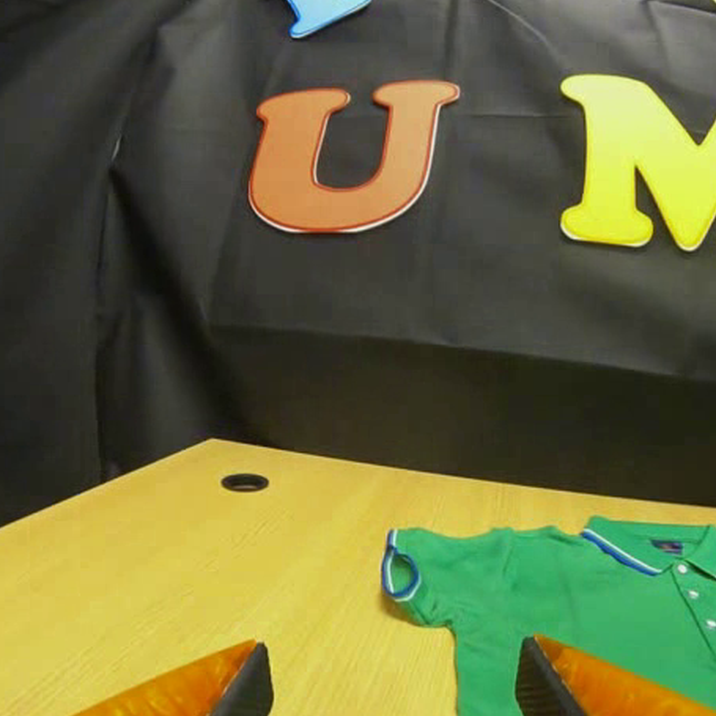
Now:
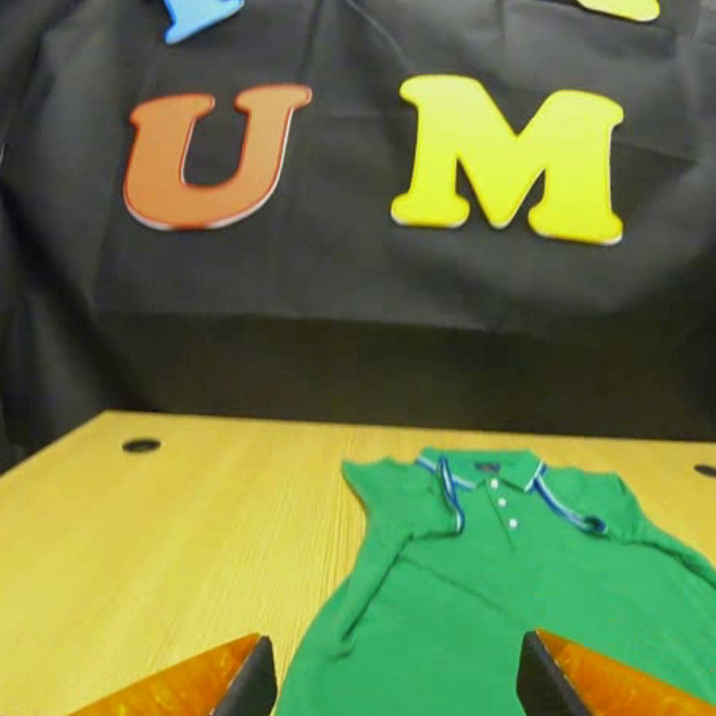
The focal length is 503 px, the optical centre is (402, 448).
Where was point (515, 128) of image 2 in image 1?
[695, 136]
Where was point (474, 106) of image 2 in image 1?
[646, 109]
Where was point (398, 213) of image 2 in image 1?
[570, 227]
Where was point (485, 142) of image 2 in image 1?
[664, 150]
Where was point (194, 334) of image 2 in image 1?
[322, 356]
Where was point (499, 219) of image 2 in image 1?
[688, 241]
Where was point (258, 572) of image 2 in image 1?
[371, 684]
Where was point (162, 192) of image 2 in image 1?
[293, 192]
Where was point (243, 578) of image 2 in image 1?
[347, 691]
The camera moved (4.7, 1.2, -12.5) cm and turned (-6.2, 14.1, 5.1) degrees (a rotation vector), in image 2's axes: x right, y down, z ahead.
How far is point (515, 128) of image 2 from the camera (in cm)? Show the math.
Match in image 1: (695, 136)
Lens distortion: too large to triangulate
Estimated depth ≈ 58.7 cm
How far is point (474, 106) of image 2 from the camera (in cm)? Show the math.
Match in image 1: (646, 109)
Lens distortion: too large to triangulate
Estimated depth ≈ 57.9 cm
